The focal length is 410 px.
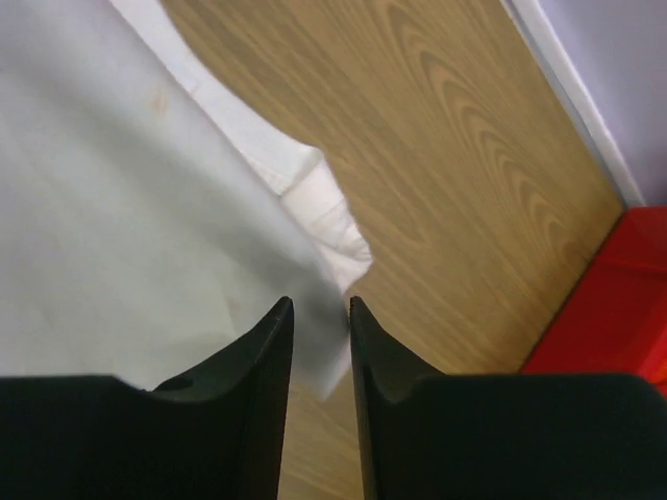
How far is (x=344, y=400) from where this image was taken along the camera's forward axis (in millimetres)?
243

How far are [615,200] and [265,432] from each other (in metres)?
0.325

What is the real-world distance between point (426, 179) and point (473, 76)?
0.068m

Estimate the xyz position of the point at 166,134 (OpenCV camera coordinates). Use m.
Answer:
(-0.071, -0.049, 0.170)

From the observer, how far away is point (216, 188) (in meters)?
0.181

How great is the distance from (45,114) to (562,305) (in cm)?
33.3

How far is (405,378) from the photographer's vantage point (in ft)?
0.251

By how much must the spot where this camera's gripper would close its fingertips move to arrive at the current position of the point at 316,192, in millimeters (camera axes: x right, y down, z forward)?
(-4, -50, 58)

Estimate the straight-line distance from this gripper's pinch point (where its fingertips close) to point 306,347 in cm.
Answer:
7.1

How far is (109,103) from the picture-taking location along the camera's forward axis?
6.32 inches

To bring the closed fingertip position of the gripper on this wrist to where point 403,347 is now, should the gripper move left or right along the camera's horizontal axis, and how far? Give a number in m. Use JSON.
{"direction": "right", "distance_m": 0.022}

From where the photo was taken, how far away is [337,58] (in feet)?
0.680

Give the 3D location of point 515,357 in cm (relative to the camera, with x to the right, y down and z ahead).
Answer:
(12.9, 7.6, 29.3)

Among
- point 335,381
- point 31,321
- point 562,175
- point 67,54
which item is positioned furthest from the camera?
point 562,175

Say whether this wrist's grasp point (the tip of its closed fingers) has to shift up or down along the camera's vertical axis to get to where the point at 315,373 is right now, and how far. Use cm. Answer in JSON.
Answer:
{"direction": "down", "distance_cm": 4.9}

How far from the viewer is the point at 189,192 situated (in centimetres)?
17.9

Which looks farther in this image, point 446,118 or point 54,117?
point 446,118

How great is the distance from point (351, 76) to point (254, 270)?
11.2 cm

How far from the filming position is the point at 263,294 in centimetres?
20.2

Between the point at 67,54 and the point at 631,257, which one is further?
the point at 631,257

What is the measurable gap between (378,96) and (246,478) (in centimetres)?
19.6

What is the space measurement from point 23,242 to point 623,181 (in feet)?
1.244

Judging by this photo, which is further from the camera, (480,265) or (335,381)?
(480,265)

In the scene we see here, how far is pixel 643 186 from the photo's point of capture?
1.029 ft

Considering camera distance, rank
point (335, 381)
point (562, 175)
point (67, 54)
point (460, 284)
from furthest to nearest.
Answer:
point (562, 175)
point (460, 284)
point (335, 381)
point (67, 54)

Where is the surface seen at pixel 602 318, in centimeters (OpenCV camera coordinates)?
(17.6, 4.3, 26.7)

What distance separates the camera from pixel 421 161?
9.32 inches
